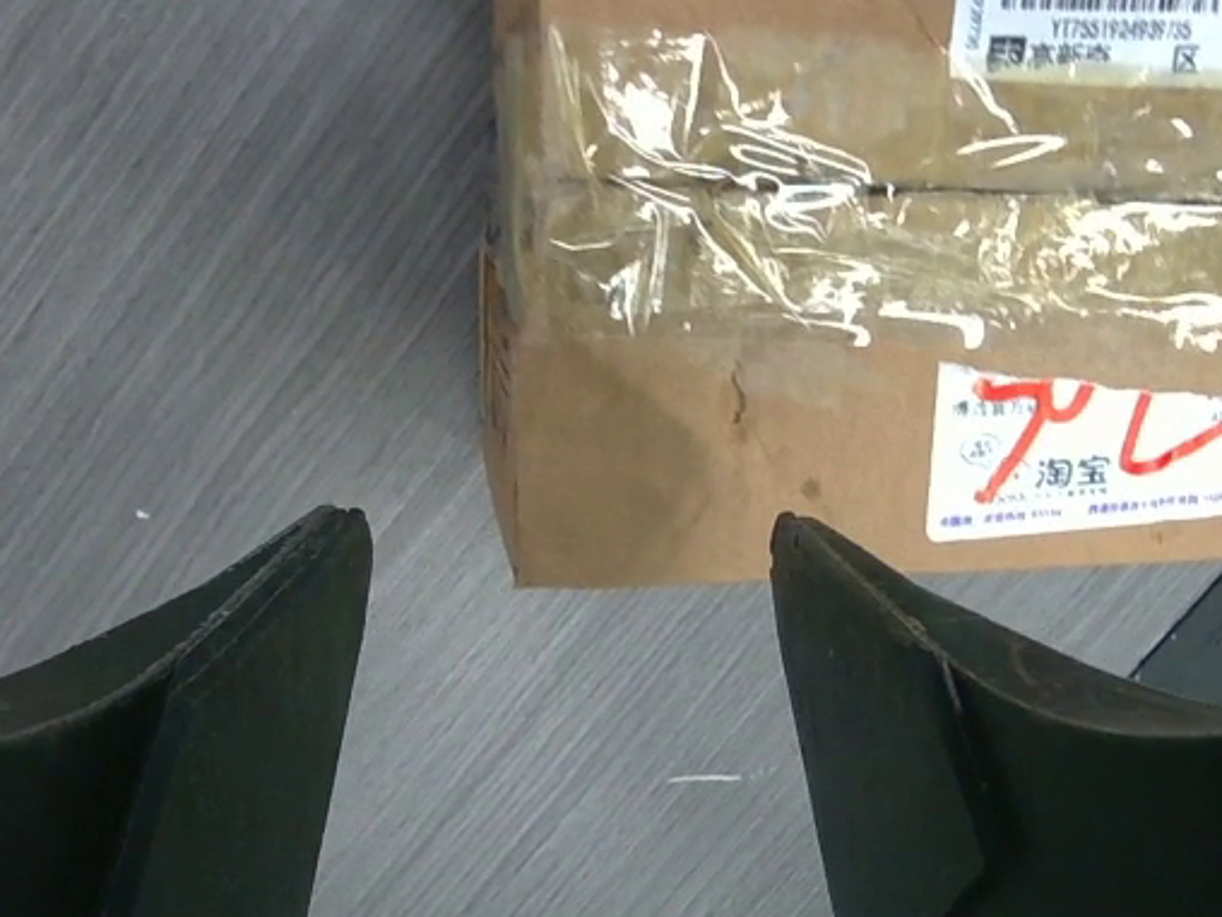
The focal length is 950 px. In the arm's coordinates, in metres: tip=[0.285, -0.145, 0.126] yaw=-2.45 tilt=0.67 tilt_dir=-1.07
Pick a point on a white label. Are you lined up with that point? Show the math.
White label: at (1033, 456)
Going straight down, the gripper lands at: (552, 492)
Offset right in the image ≈ 0.095 m
Offset up in the image ≈ 0.002 m
Image right, in the arm's axes = (cos(yaw), sin(yaw)) = (cos(-2.45), sin(-2.45)) = (-0.770, -0.638)
Image up, in the arm's axes = (-sin(yaw), cos(yaw)) = (0.638, -0.770)
Move = offset right × image right + offset up × image up = 0.095 × (-0.770, -0.638) + 0.002 × (0.638, -0.770) = (-0.072, -0.062) m
Target = tip + move = (0.285, -0.145) + (-0.072, -0.062) = (0.213, -0.207) m
Distance to move = √((-0.072)² + (-0.062)²) = 0.095 m
Lined up (within 0.02 m)? 0.095 ≥ 0.02, so no
